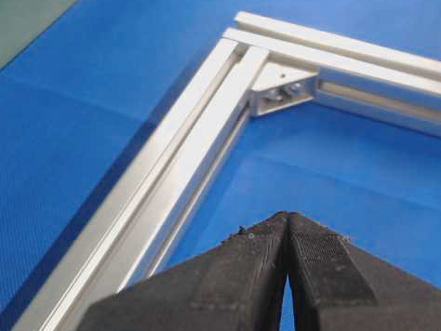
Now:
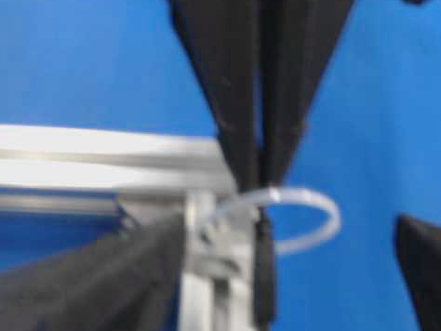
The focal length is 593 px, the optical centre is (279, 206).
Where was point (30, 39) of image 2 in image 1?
out of view
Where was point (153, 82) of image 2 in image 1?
out of view
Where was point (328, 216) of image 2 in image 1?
out of view
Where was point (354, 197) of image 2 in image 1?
out of view
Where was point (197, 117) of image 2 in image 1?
out of view
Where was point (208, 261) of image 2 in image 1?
out of view
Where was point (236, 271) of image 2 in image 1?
out of view
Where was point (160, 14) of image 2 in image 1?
out of view
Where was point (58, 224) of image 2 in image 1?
out of view
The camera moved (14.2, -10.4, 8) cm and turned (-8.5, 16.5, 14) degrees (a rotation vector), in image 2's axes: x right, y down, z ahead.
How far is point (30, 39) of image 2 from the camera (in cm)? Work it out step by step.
Match in image 1: out of view, so can't triangulate
Estimated depth ~ 32.6 cm
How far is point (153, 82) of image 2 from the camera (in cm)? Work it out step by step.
Match in image 1: out of view, so can't triangulate
Estimated depth ~ 32.2 cm
